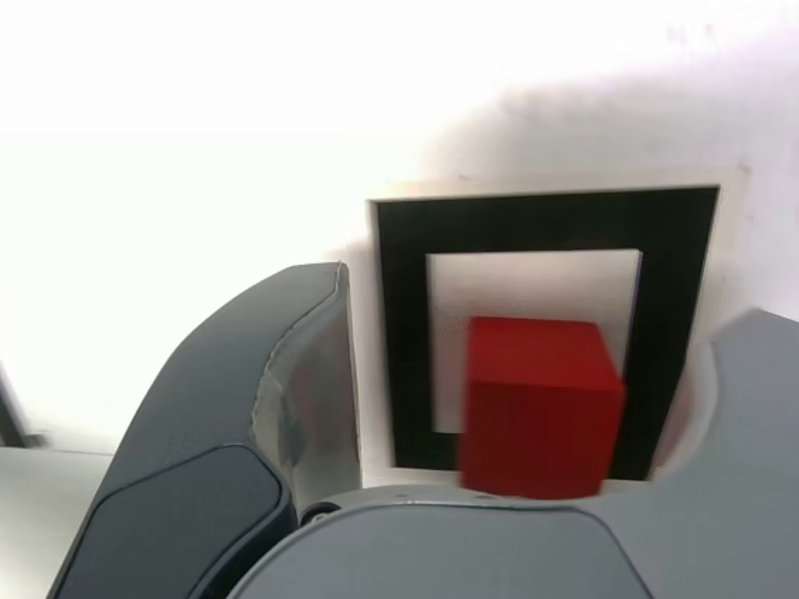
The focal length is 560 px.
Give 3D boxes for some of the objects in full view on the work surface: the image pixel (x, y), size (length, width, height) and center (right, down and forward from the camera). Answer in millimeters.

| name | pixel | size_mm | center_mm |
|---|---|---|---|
| red cube | [544, 398] | [41, 40, 38] | [41, 32, 175] |

